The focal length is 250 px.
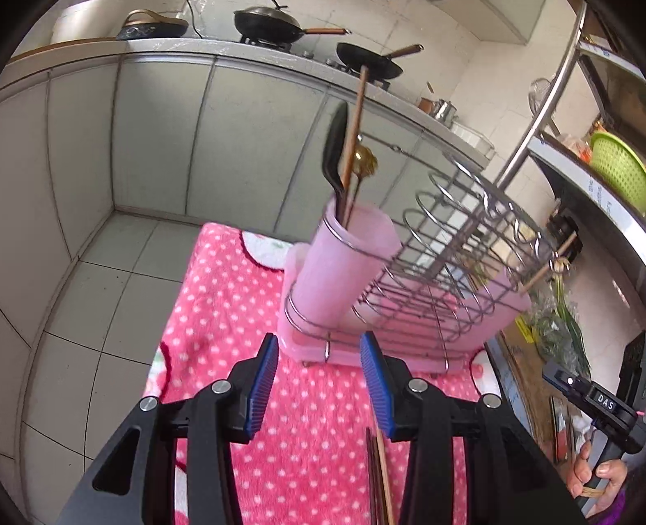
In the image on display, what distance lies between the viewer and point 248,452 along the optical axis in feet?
0.558

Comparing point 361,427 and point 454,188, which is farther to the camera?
point 454,188

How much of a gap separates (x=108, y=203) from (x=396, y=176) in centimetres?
125.3

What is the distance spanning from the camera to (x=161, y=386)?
17.4 centimetres

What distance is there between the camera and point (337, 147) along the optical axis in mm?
136

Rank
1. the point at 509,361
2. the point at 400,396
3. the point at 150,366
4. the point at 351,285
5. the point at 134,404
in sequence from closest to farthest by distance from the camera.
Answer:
the point at 400,396 → the point at 351,285 → the point at 509,361 → the point at 134,404 → the point at 150,366

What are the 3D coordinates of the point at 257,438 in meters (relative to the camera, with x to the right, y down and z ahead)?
(-0.059, 0.159, 0.183)

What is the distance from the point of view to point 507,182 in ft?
1.572

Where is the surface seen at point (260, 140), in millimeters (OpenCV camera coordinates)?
(-221, -435, 803)

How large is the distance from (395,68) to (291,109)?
1.662 ft

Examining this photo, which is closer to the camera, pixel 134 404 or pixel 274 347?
pixel 274 347

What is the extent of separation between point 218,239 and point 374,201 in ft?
2.762

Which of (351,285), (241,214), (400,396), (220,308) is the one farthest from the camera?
(241,214)

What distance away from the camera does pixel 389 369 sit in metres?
0.087

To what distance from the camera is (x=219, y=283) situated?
0.285 meters

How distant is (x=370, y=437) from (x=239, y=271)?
25.2 cm

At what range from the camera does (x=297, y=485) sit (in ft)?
0.531

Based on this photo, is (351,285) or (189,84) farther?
(189,84)

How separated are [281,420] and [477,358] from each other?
1.153ft

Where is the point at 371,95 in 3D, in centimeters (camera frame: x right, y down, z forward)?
(16.5, -57.5, 72.2)

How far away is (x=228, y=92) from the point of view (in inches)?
25.86

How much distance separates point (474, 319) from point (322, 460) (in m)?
0.226

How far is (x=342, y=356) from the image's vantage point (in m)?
0.252
